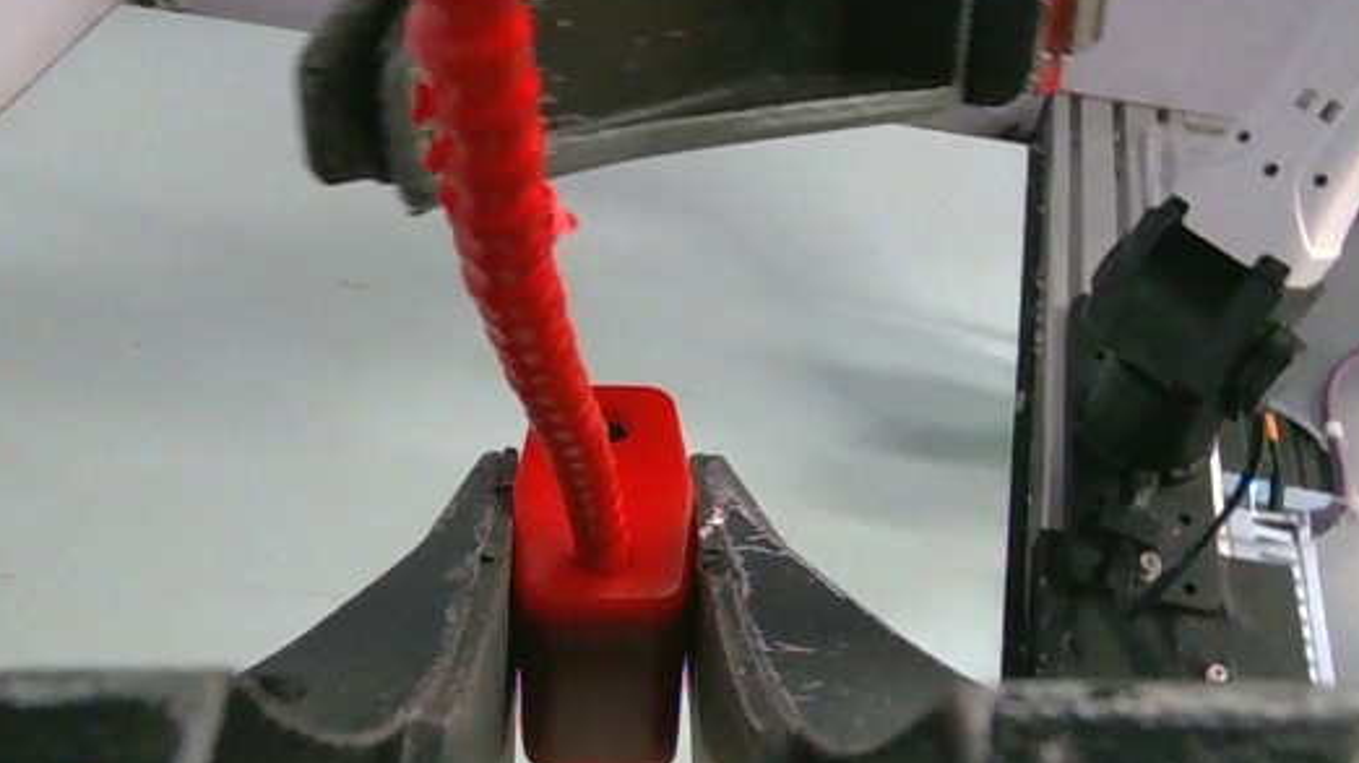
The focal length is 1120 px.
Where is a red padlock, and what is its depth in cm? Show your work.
Location: (600, 623)
Opposite edges: (514, 582), (693, 582)
Span in pixels = 693 − 514 = 179 px
Real span ≈ 1.5 cm
Distance = focal length × real span / span in pixels = 1120 × 1.5 / 179 = 9.4 cm
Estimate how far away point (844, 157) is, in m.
0.76
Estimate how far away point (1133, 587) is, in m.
0.52
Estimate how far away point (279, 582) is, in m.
0.54
